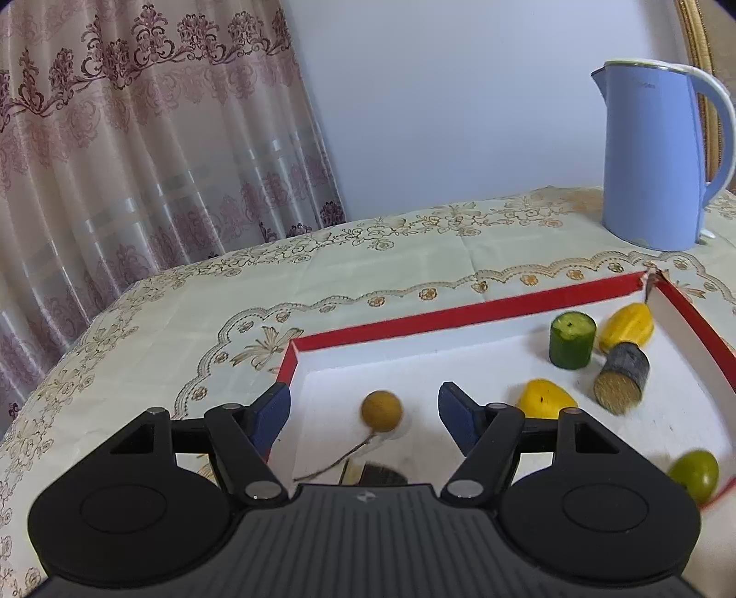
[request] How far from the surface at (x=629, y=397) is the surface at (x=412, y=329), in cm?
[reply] 16.5 cm
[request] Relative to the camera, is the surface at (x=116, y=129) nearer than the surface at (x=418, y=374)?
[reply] No
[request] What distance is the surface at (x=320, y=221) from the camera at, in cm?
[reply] 134.1 cm
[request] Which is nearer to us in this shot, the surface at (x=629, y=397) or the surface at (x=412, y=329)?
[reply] The surface at (x=629, y=397)
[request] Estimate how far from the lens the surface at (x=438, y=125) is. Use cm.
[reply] 100.5 cm
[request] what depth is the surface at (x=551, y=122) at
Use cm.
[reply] 86.2 cm
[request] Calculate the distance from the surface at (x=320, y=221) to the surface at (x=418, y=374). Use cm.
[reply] 117.9 cm
